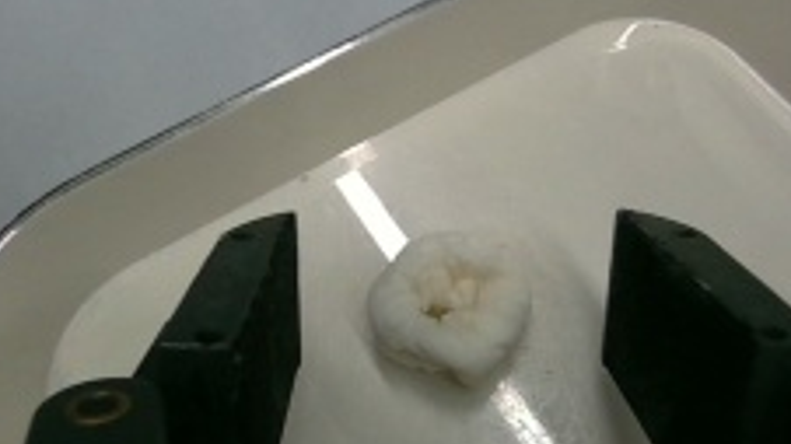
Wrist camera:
Input: How wide must the gripper open to fit around the food at (x=449, y=295)? Report lengths in centimetres.
Output: 2.2 cm.
Input: How much distance separates the camera from the food at (x=449, y=295)?
A: 10.9 cm
B: 7.7 cm
C: 5.5 cm
Output: A: 10.9 cm
Input: what is distance of the tray at (x=645, y=71) to the camera
A: 7.5 cm
B: 13.8 cm
C: 25.6 cm
D: 4.0 cm
Output: B: 13.8 cm
Input: I need the actual distance from the food at (x=449, y=295) to the tray at (x=645, y=71), not the on-screen one.
A: 6.1 cm
B: 3.1 cm
C: 12.0 cm
Output: A: 6.1 cm
